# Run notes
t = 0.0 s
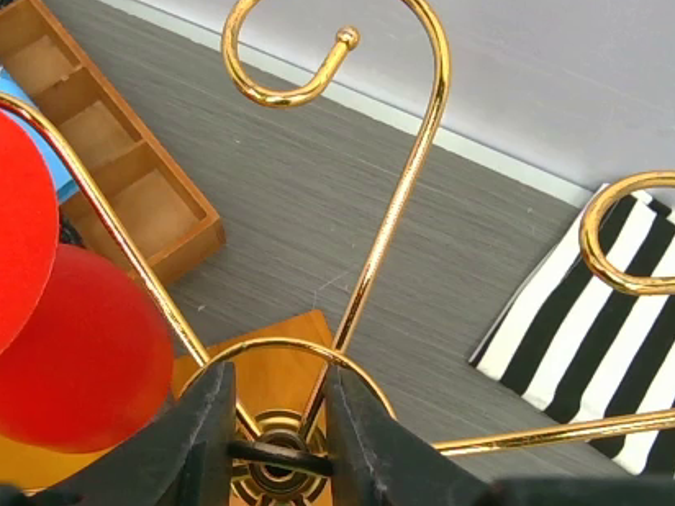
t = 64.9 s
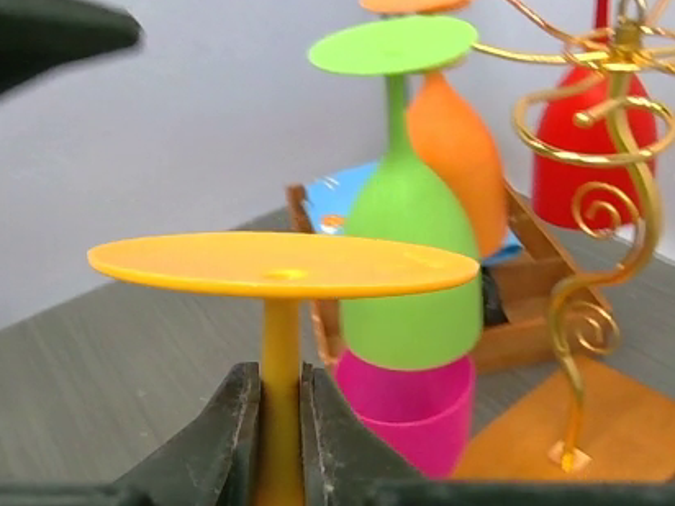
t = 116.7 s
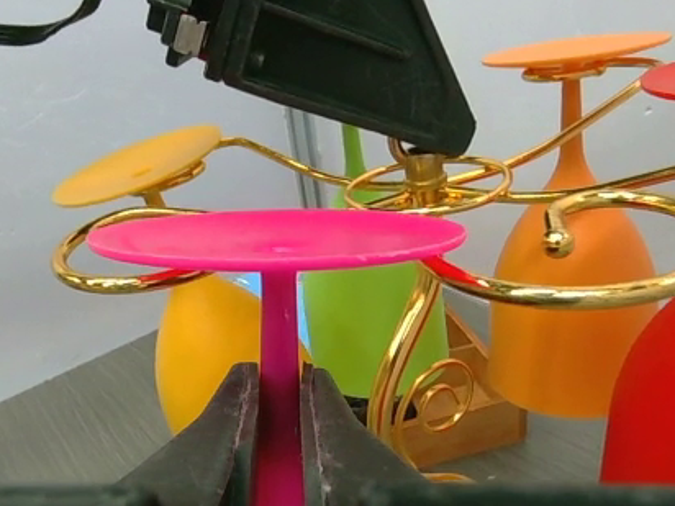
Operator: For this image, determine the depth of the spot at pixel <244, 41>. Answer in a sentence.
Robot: That's 0.180m.
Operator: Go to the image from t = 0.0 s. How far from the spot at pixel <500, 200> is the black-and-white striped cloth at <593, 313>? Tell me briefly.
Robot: 0.113m or so.
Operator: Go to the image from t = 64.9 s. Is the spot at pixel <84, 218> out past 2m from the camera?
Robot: No.
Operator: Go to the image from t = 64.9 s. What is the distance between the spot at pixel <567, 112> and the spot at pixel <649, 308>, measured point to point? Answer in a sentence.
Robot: The distance is about 0.303m.
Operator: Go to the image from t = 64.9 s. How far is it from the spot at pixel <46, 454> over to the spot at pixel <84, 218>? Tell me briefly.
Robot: approx 0.337m
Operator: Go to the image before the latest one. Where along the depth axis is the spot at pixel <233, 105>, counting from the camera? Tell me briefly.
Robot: 0.861m, roughly.
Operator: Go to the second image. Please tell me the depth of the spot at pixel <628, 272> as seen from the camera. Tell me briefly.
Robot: 0.375m from the camera.
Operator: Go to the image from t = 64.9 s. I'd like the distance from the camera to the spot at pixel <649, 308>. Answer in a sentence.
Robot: I'd say 0.642m.
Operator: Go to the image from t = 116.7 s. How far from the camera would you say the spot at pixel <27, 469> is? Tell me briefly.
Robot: 0.595m or so.
